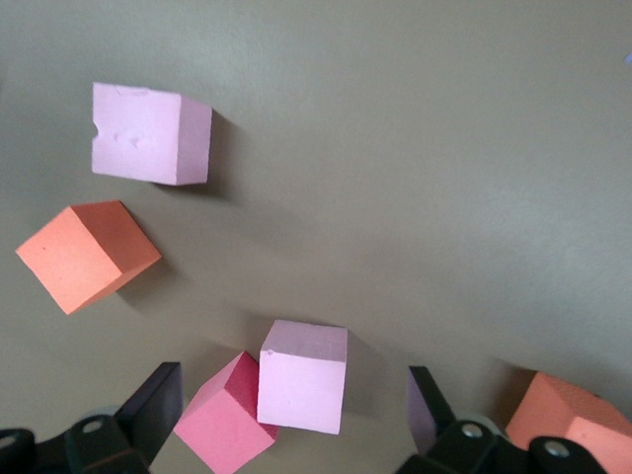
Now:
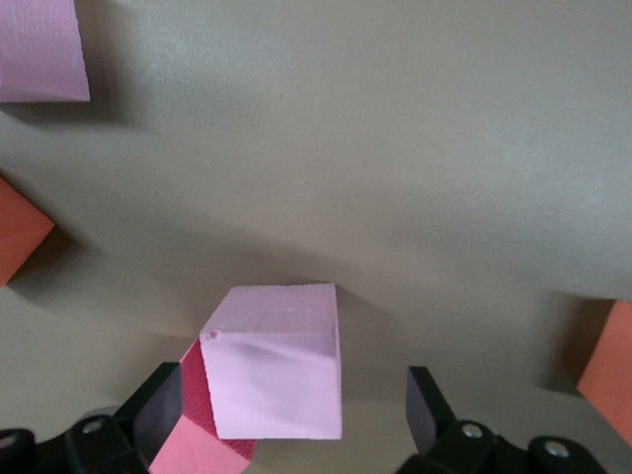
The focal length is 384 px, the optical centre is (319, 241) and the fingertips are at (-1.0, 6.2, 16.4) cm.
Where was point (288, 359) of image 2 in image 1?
[313, 376]
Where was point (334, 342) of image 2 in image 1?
[345, 369]
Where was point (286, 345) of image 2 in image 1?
[313, 366]
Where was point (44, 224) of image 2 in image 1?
[154, 255]
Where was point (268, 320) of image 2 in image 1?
[303, 348]
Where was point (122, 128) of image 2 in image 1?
[223, 202]
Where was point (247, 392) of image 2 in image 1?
[282, 393]
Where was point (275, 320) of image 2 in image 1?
[308, 349]
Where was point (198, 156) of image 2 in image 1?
[272, 226]
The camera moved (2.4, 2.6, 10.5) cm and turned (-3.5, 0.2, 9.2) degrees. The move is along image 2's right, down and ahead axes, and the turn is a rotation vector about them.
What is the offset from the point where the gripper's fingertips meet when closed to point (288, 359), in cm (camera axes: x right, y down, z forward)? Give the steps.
Match in image 1: (313, 376)
Lens distortion: small
With the camera's turn undone = (313, 376) rotated by (3.5, -0.2, -9.2) degrees = (331, 350)
Shift in x = 331 - 288 = 43 px
Pixels from centre = 331 - 319 = 12 px
Depth = (focal length · move right - pixels from centre · move ahead) / shift = (384 · 2.4 - 12 · 10.5) / 43 = (921.6 - 126) / 43 = 795.6 / 43 = 18.5 cm
Right of the camera = (x - centre x) · depth / focal length = (288 - 319) · 18.5 / 384 = -1.5 cm
Down from the camera = (y - centre y) · depth / focal length = (359 - 241) · 18.5 / 384 = 5.7 cm
From the fingertips = (right, down, depth) - fingertips = (-1.5, 5.7, 18.5) - (-1.0, 6.2, 16.4) = (-0.5, -0.5, 2.1) cm
Between the fingers? no
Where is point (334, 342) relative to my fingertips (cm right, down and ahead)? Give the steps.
Match in image 1: (345, 369)
Lens distortion: small, but the shift is too small to rely on once the turn is undone
Depth by eye ≈ 17.5 cm
Right of the camera = (x - centre x) · depth / focal length = (334 - 319) · 17.5 / 384 = 0.7 cm
Down from the camera = (y - centre y) · depth / focal length = (342 - 241) · 17.5 / 384 = 4.6 cm
From the fingertips = (right, down, depth) - fingertips = (0.7, 4.6, 17.5) - (-1.0, 6.2, 16.4) = (1.7, -1.6, 1.1) cm
Between the fingers? maybe
